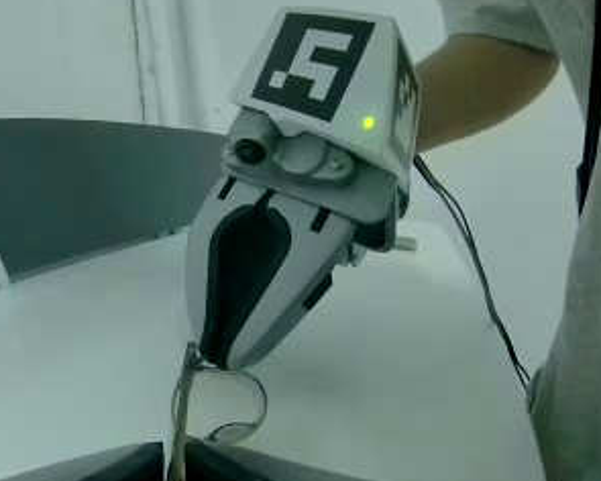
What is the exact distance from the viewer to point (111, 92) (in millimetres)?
644

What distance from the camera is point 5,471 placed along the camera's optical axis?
0.072m

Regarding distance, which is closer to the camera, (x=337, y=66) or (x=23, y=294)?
(x=337, y=66)

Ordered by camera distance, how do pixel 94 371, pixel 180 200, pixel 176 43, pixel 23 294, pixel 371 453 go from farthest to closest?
pixel 176 43 > pixel 180 200 > pixel 23 294 > pixel 94 371 > pixel 371 453

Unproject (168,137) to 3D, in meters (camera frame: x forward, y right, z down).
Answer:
(0.664, -0.287, -0.249)

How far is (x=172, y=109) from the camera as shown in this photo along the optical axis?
2.423 feet

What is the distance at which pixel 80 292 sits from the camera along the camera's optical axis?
1.051ft

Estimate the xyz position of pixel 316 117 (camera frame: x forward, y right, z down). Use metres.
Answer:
(0.150, 0.010, -0.057)

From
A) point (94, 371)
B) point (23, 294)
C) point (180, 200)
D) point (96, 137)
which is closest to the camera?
point (94, 371)

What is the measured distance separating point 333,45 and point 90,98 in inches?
27.36

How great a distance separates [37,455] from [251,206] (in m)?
0.184

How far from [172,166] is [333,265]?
635mm

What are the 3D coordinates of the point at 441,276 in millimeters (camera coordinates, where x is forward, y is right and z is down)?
(453, 198, 45)

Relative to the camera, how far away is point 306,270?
0.162 m

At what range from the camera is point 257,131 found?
162 millimetres

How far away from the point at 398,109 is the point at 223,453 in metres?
0.156

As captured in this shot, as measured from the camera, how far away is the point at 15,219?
328 mm

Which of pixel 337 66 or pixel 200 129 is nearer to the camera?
pixel 337 66

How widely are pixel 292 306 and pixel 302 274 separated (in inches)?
0.68

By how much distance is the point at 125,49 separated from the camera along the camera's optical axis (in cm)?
68.3

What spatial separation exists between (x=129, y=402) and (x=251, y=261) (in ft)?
0.380

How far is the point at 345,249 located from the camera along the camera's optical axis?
16.9 centimetres

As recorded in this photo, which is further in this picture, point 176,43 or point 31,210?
point 176,43
